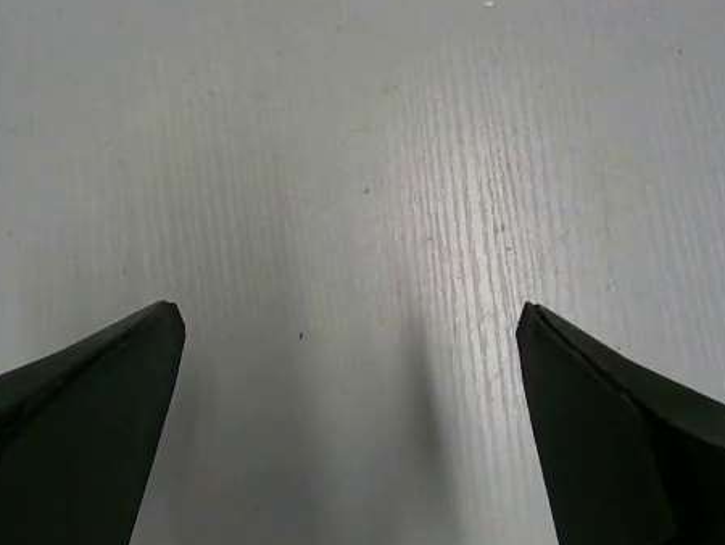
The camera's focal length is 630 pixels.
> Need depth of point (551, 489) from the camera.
12.7 cm
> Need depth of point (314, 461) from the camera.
23.5 cm
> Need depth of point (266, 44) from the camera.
24.6 cm
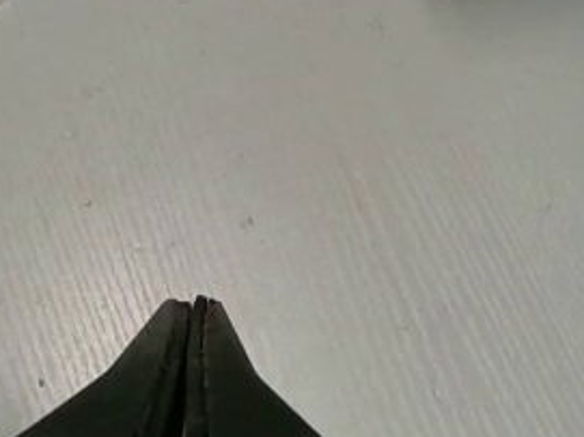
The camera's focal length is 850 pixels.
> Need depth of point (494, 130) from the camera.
33.0 cm
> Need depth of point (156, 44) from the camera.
29.9 cm
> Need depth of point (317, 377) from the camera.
27.0 cm
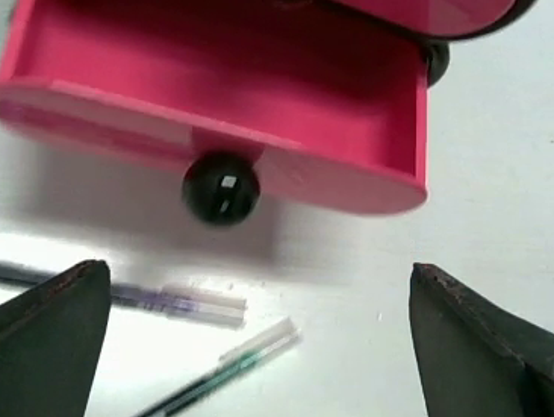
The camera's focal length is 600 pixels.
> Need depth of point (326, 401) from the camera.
32.2 cm
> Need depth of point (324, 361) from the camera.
32.8 cm
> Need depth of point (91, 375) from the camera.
13.8 cm
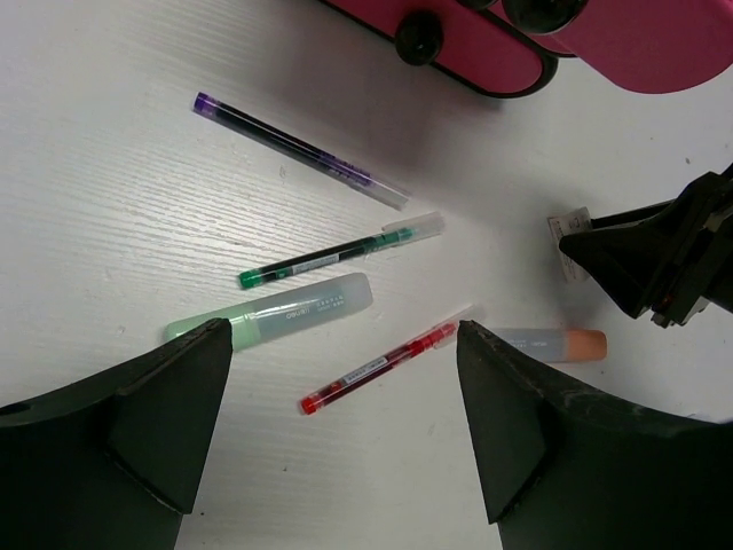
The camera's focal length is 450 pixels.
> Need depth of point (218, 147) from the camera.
25.8 cm
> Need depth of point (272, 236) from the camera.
26.7 cm
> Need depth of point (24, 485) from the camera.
6.0 cm
